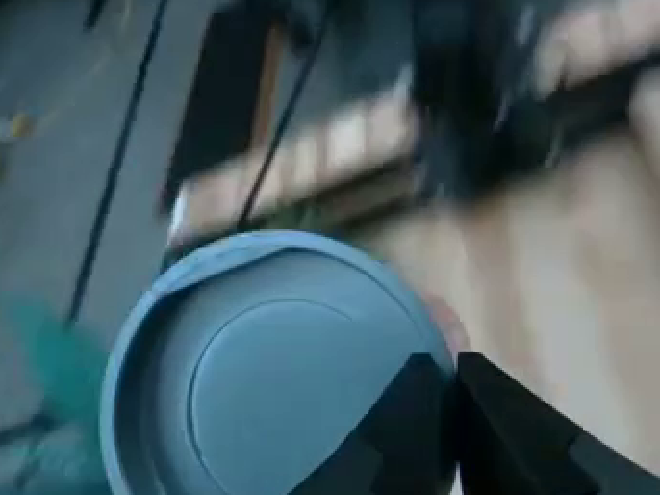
The estimated depth of the point at x=76, y=270 from the camera is 2.7 m.
From the viewpoint of this photo, the point at x=480, y=147 is 0.5 m away.
The range from the camera to the point at x=24, y=257 is 3.0 m.
The camera's distance to the point at x=170, y=282 comes out to 0.1 m.
